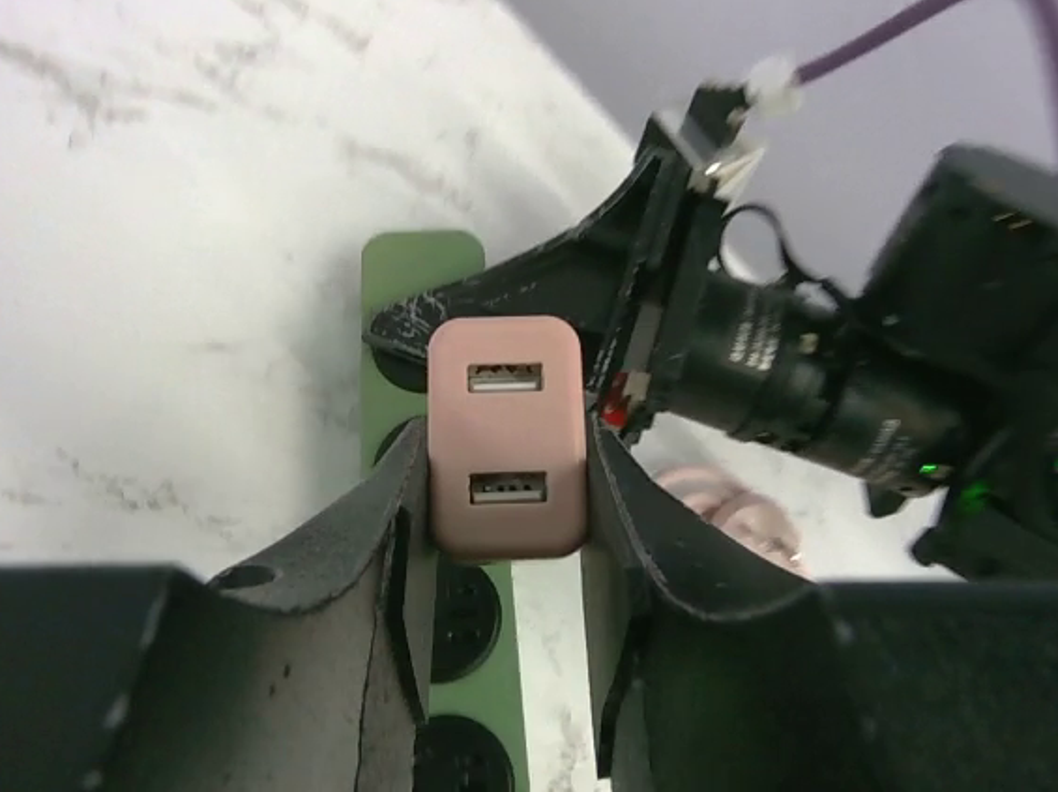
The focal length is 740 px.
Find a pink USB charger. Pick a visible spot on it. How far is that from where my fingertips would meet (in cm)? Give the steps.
Where the fingertips would meet: at (513, 437), depth ≈ 14.9 cm
Pink USB charger: at (504, 375), depth ≈ 12.8 cm
Forward = object depth - fingertip depth = 12.8 - 14.9 = -2.1 cm
Right of the fingertips ≈ -0.1 cm
Down from the fingertips ≈ -1.3 cm
Distance = sqrt(forward^2 + right^2 + down^2) = sqrt((-2.1)^2 + (-0.1)^2 + (-1.3)^2) = 2.5 cm
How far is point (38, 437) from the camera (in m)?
0.213
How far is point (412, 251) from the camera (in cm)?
27.4
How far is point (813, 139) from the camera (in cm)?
47.5
